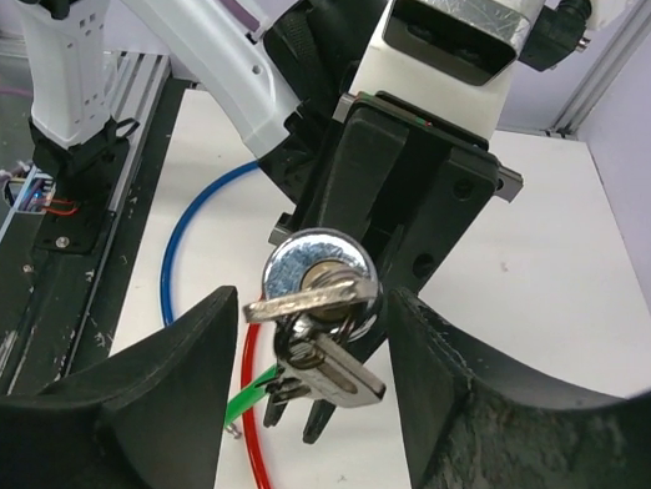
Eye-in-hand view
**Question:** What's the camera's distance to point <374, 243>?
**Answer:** Its depth is about 0.197 m.

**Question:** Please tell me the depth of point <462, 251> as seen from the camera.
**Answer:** Approximately 0.692 m.

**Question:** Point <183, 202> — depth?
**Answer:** 0.665 m from the camera.

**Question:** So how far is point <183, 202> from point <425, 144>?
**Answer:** My estimate is 0.538 m.

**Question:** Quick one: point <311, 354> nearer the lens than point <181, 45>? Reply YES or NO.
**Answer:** YES.

